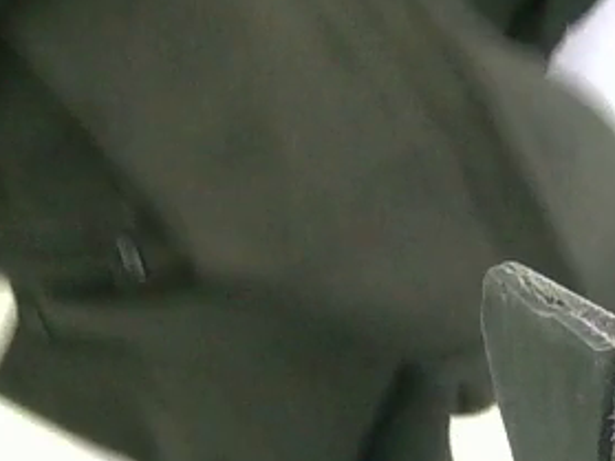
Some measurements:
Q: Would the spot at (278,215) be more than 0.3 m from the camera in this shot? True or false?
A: false
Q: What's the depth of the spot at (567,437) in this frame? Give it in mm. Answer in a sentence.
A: The range from the camera to the spot at (567,437) is 118 mm.
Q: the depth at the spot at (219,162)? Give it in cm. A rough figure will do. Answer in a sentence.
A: From the viewpoint of this photo, the spot at (219,162) is 21 cm away.
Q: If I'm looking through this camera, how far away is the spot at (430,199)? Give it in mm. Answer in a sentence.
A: The range from the camera to the spot at (430,199) is 208 mm.
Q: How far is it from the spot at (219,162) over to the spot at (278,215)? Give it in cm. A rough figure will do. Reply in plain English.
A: Straight-line distance, the spot at (219,162) to the spot at (278,215): 2 cm.
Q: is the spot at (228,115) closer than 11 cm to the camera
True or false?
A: false
